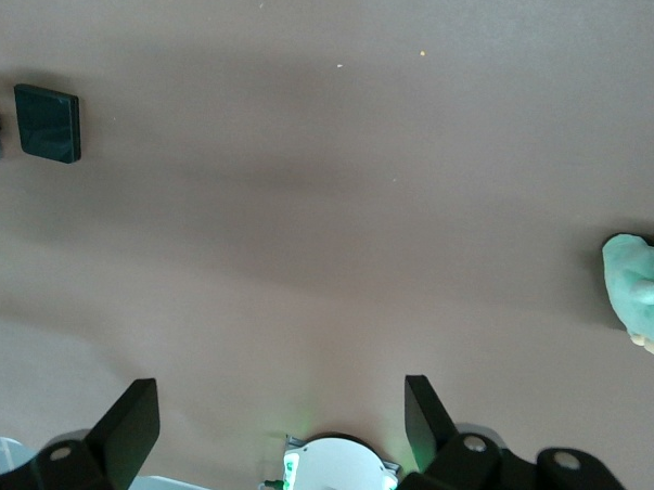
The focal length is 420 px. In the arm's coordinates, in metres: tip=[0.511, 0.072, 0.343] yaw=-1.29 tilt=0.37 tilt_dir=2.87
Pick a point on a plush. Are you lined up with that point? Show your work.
Plush: at (628, 256)
Where the gripper would land: (357, 158)
Error right in the image ≈ 0.285 m
Error up in the image ≈ -0.081 m
Image right, in the arm's axes = (cos(yaw), sin(yaw)) = (cos(-1.29), sin(-1.29)) = (0.277, -0.961)
Image up, in the arm's axes = (-sin(yaw), cos(yaw)) = (0.961, 0.277)
Move = error right * image right + error up * image up = 0.285 * (0.277, -0.961) + (-0.081) * (0.961, 0.277) = (0.001, -0.296) m
Target = tip + move = (0.511, 0.072) + (0.001, -0.296) = (0.512, -0.224) m
Distance to move = sqrt(0.001^2 + (-0.296)^2) = 0.296 m
Lined up (within 0.02 m)? 0.296 >= 0.02, so no
